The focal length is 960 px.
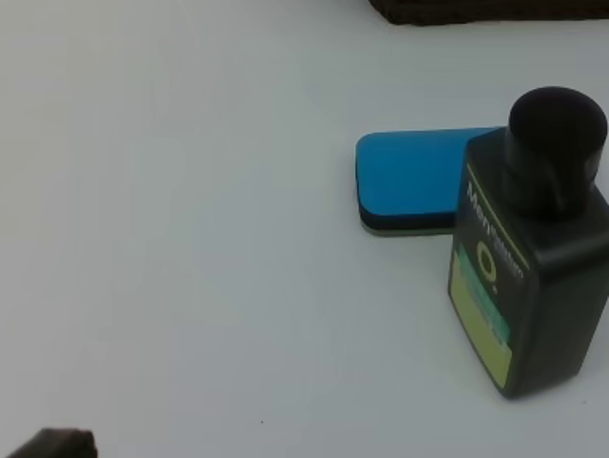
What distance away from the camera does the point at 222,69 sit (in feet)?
1.663

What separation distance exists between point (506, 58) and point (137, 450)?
0.900 ft

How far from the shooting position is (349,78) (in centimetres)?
50.2

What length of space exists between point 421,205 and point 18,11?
25.0cm

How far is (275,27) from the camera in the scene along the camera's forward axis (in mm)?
523

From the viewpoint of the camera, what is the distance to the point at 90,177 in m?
0.468

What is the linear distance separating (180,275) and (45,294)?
0.189 feet

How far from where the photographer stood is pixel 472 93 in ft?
1.620

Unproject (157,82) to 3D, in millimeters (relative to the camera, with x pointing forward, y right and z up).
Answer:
(503, -75, 75)

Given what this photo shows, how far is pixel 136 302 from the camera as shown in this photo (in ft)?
1.405

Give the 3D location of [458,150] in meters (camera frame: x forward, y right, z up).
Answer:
(0.450, 0.072, 0.037)

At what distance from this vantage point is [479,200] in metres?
0.345

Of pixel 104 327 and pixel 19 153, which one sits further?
pixel 19 153

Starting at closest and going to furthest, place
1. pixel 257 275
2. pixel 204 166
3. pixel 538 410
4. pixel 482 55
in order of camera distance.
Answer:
pixel 538 410, pixel 257 275, pixel 204 166, pixel 482 55

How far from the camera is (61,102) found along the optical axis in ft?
1.625

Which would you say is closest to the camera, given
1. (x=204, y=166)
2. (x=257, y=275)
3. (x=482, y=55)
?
(x=257, y=275)

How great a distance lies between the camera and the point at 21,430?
0.396 metres

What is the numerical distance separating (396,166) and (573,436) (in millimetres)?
144

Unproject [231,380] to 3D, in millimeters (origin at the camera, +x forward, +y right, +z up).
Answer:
(405, -30, -63)

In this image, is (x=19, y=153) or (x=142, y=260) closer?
(x=142, y=260)

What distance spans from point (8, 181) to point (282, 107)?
0.135m

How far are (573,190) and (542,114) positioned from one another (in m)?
0.026
